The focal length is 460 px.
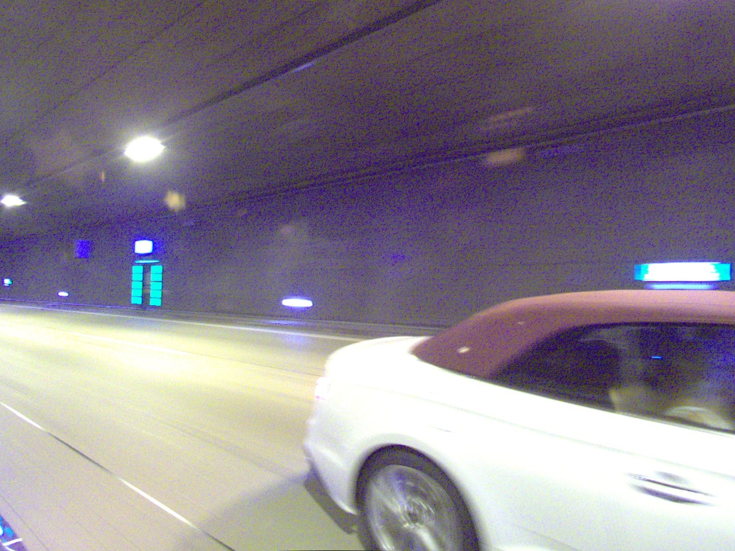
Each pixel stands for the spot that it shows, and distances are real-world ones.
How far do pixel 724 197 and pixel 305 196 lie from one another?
10214 millimetres

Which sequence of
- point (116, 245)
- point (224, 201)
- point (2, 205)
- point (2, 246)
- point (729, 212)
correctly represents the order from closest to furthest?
point (729, 212) < point (224, 201) < point (2, 205) < point (116, 245) < point (2, 246)

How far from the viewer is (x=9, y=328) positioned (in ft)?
51.2

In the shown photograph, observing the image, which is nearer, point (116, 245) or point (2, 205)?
point (2, 205)

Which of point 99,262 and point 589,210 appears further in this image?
point 99,262

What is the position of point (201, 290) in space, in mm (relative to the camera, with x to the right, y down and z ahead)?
(-6638, 583, 17938)

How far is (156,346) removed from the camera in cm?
1062

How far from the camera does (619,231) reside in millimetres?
9173

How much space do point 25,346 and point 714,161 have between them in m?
15.0

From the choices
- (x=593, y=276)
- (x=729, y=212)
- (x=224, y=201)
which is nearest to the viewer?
(x=729, y=212)

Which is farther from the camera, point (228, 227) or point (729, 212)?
point (228, 227)

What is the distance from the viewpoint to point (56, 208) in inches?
770

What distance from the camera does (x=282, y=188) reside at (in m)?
14.7

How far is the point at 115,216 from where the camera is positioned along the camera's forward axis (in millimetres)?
21020

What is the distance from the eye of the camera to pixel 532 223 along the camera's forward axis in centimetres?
1020

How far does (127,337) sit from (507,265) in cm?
1031

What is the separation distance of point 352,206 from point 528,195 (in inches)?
198

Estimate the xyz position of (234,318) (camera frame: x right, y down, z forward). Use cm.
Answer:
(-482, 152, 1638)

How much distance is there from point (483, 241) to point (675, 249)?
3.64 meters

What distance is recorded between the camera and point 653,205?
8888 mm

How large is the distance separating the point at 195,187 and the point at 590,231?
1226 centimetres

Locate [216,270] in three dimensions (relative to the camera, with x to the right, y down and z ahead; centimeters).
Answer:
(-581, -20, 1725)

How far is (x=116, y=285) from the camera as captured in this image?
73.5 feet
